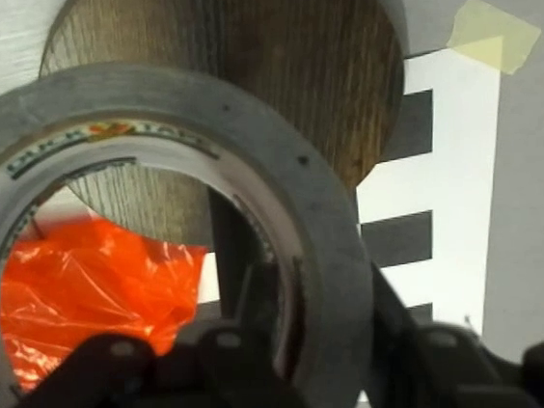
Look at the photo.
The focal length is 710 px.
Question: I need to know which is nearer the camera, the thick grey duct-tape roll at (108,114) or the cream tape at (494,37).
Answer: thick grey duct-tape roll

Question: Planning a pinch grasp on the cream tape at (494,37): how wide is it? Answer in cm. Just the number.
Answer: 2.4

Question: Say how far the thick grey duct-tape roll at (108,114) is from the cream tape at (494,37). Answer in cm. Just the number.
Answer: 25.0

